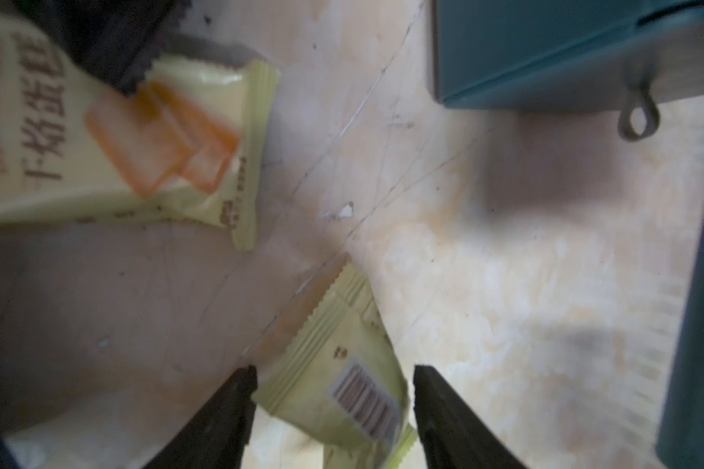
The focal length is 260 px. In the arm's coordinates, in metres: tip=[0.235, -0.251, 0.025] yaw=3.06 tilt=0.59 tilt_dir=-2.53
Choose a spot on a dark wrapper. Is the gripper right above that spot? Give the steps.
Dark wrapper: at (115, 36)
Spot straight below the gripper: (332, 380)
Gap right in the image ≈ -0.054 m
Gap up in the image ≈ 0.092 m
Image right, in the arm's axes = (cos(yaw), sin(yaw)) = (cos(3.06), sin(3.06)) = (-0.997, 0.082)
Image up, in the arm's axes = (-sin(yaw), cos(yaw)) = (-0.082, -0.997)
Move = gap right × image right + gap up × image up = -0.054 × (-0.997, 0.082) + 0.092 × (-0.082, -0.997) = (0.046, -0.096) m
New position = tip + move = (0.235, -0.251) + (0.046, -0.096) = (0.281, -0.347) m
Length of the move = √(0.046² + (-0.096)²) = 0.106 m
Lined up (within 0.02 m)? 0.106 ≥ 0.02, so no
